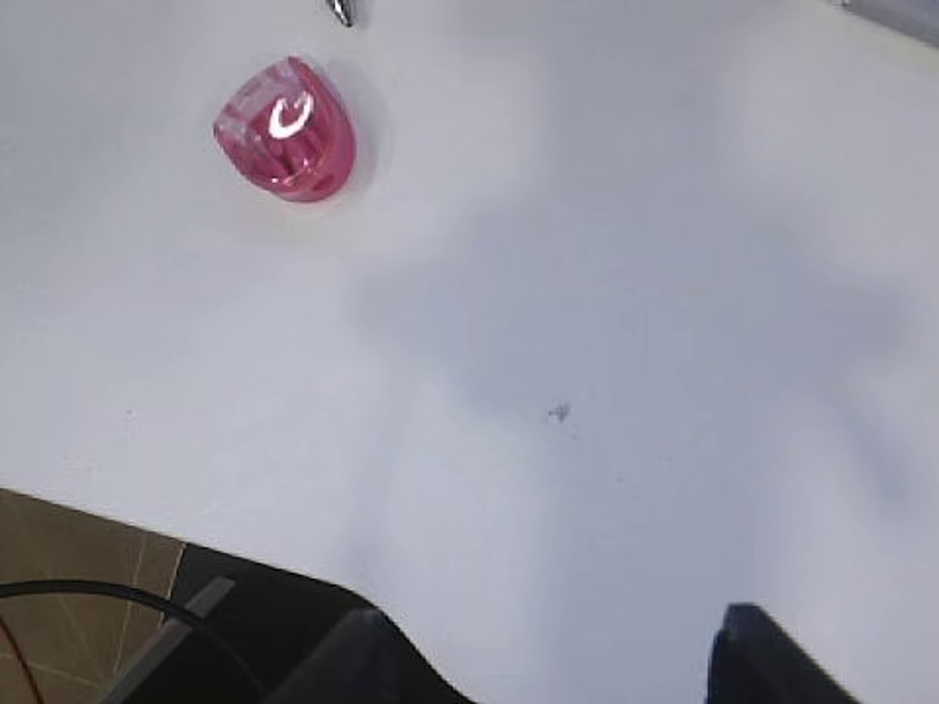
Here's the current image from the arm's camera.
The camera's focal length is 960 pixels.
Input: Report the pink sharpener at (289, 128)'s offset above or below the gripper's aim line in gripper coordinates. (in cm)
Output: The up/down move of the end effector in its own frame that lines it up with the pink sharpener at (289, 128) is 3.6 centimeters up.
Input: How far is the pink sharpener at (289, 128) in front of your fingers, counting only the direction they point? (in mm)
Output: Around 210 millimeters forward.
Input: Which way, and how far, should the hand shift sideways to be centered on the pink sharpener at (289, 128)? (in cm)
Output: 7.4 centimeters left to line up with the pink sharpener at (289, 128).
